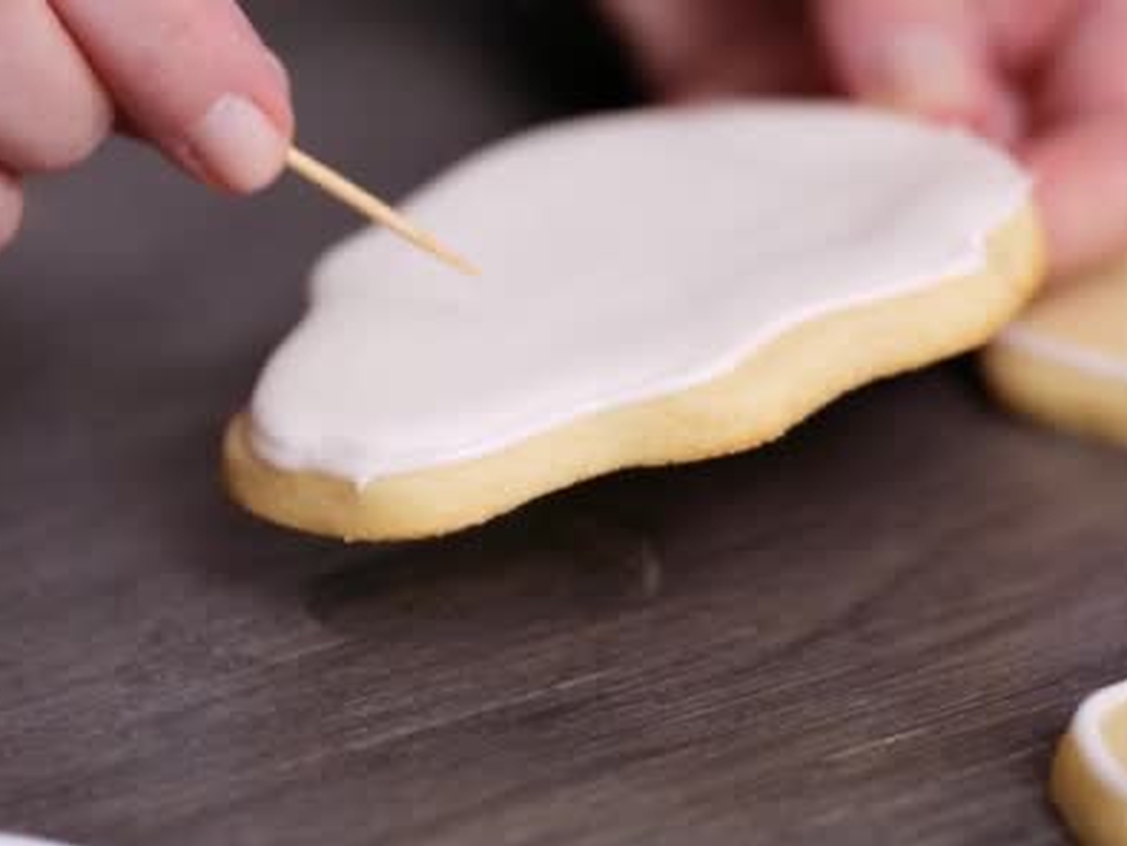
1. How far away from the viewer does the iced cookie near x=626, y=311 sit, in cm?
Around 33.1 cm.
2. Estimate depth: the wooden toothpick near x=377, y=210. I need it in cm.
Its depth is about 33.4 cm.
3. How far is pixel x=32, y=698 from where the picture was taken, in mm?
Roughly 317 mm.
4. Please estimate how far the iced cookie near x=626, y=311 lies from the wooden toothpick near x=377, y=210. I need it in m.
Estimated: 0.030 m.
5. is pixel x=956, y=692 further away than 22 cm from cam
Yes
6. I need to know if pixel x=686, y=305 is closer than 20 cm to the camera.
No
